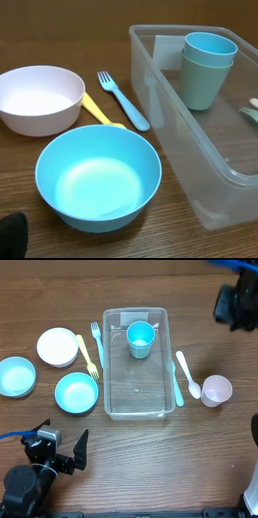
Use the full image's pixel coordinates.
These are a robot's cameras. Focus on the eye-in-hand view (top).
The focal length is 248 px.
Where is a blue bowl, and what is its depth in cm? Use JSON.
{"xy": [97, 175], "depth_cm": 28.1}
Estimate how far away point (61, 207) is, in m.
0.25
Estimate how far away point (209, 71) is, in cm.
33.7
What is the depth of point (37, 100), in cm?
36.1
